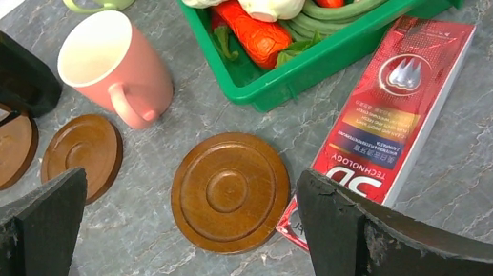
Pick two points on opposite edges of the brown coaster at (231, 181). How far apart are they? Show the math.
Physical span ≈ 10.7 cm
Edge pixels: (202, 247), (257, 137)
Span in pixels = √((257 - 202)² + (247 - 137)²) = 123 px
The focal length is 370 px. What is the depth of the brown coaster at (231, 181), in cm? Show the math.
Depth = focal length · physical span / span in pixels = 370 · 10.7 / 123 = 32.2 cm
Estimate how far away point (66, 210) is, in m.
0.128
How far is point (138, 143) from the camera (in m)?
0.406
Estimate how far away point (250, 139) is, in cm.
33.7
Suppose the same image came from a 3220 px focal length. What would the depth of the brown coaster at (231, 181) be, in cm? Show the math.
Depth = focal length · physical span / span in pixels = 3220 · 10.7 / 123 = 280.1 cm
